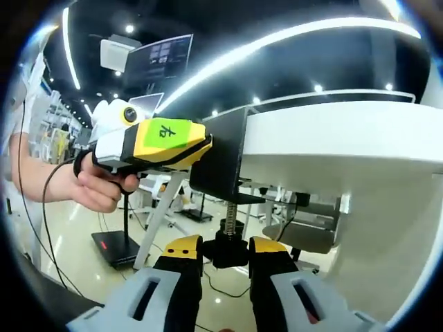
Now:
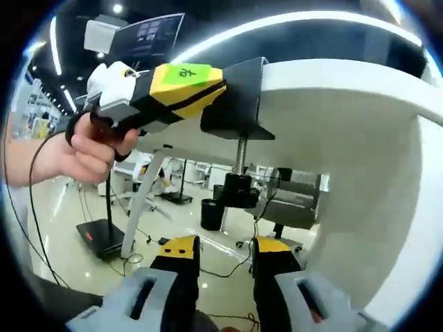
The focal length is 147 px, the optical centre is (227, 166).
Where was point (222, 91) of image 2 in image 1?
[208, 148]
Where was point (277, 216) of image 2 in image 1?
[295, 239]
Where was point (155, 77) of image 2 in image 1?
[138, 136]
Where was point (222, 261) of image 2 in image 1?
[235, 281]
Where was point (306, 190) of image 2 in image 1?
[326, 212]
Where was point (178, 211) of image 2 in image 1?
[196, 229]
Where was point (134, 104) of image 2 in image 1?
[124, 160]
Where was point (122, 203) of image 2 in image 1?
[140, 218]
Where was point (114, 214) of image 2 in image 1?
[131, 227]
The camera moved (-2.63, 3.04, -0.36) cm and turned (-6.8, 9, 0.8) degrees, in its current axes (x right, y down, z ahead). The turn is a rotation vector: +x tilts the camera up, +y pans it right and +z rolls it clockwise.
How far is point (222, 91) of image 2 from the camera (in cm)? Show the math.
In image 1: (208, 148)
Lens distortion: too large to triangulate
Depth ≈ 9.5 cm
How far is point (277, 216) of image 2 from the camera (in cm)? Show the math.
In image 1: (295, 239)
Lens distortion: too large to triangulate
Depth ≈ 85.5 cm
